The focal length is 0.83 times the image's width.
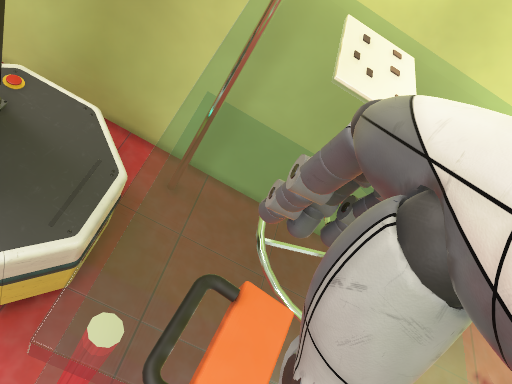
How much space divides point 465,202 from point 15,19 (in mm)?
1479

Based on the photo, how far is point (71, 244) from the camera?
0.88m

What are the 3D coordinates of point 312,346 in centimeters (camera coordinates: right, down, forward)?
(1.3, 3.5, 9.8)

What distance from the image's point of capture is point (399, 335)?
0.08 m

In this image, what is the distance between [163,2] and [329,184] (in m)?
1.10

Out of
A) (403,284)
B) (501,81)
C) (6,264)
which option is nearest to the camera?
(403,284)

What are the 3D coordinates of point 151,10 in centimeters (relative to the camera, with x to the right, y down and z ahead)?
(-27.7, -48.1, 113.3)

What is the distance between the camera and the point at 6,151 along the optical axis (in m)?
0.92

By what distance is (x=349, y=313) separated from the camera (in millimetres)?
88

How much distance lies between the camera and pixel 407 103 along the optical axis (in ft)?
0.37

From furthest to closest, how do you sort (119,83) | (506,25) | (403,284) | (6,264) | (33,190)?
(119,83) → (506,25) → (33,190) → (6,264) → (403,284)

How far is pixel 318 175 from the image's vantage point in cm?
16.5

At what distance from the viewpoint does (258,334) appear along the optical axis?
1.080ft

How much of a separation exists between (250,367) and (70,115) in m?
0.93

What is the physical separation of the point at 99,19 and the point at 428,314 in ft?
4.27

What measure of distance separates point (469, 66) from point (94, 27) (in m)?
1.00

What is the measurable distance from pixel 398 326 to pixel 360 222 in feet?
0.07

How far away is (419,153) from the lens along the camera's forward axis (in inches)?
3.62

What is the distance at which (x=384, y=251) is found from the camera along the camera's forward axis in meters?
0.08

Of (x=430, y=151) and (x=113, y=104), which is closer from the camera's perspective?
(x=430, y=151)

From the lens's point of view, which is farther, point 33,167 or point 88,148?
point 88,148

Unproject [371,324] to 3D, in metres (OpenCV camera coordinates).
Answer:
(0.023, 0.027, 0.086)

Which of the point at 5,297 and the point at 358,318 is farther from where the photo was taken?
the point at 5,297
